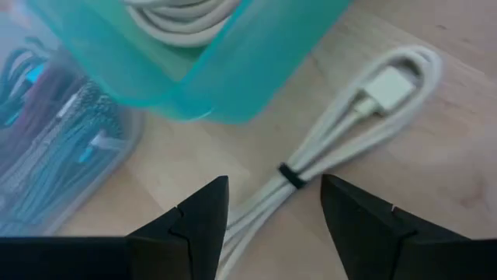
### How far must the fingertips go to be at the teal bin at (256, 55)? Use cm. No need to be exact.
Around 5 cm

